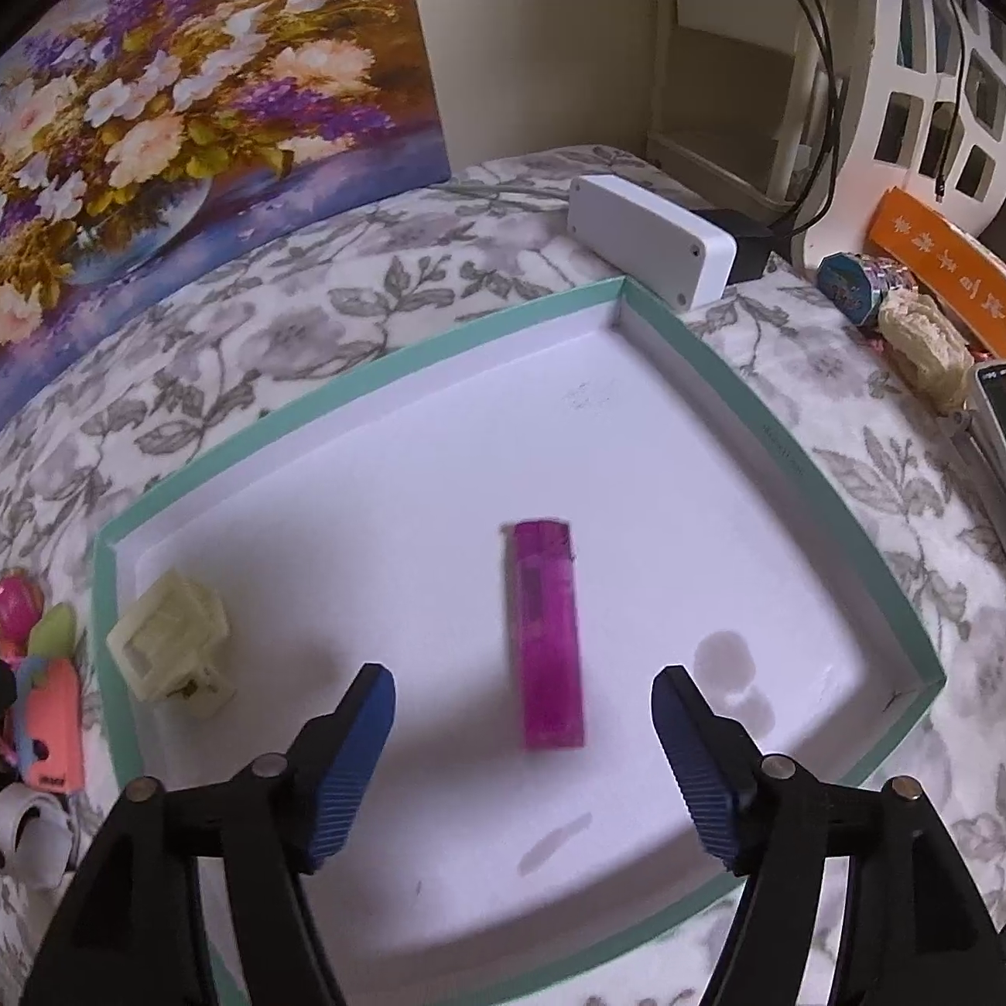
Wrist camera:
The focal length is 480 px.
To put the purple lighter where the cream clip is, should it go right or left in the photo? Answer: left
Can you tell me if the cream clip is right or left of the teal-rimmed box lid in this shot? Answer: left
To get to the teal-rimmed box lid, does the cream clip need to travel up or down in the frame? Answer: up
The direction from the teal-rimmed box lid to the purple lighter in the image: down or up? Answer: down
